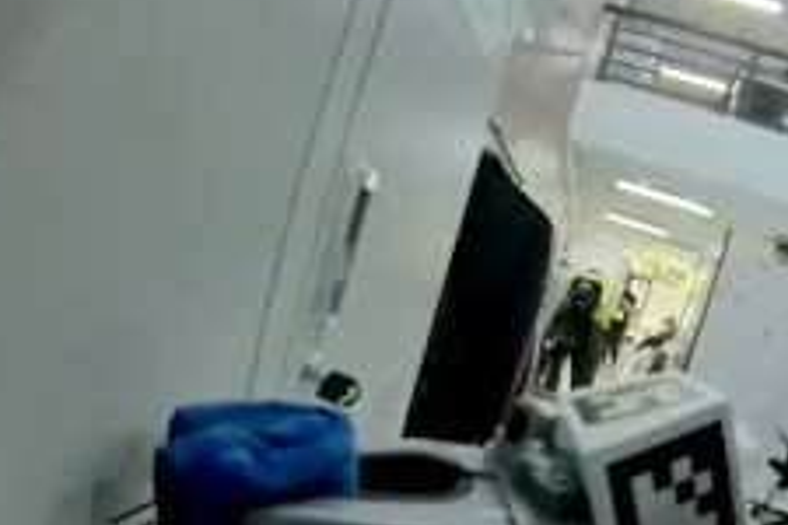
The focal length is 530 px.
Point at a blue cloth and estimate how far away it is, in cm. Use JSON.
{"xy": [239, 456], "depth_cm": 17.0}
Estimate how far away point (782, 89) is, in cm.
377.4
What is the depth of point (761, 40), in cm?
406.2
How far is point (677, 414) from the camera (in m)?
0.185
